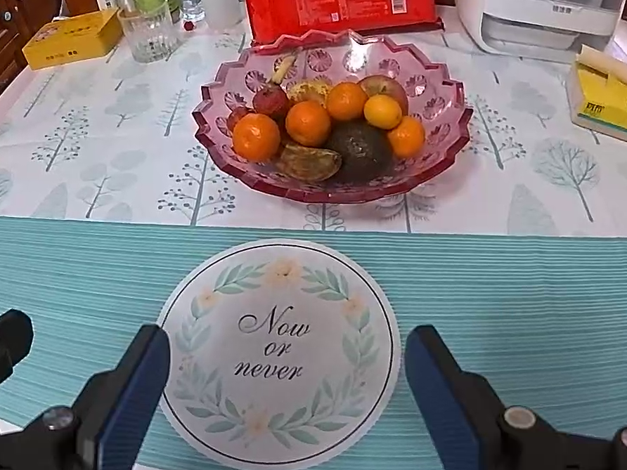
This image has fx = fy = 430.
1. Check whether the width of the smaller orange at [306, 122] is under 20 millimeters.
No
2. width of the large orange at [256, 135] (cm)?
About 4.5 centimeters, judging by the image.
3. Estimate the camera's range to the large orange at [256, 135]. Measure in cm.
It's about 38.9 centimeters away.
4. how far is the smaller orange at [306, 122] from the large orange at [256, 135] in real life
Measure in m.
0.049 meters
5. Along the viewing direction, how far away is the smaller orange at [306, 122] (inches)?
Close to 15.5 inches.
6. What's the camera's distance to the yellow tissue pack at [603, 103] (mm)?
I'd estimate 417 millimeters.
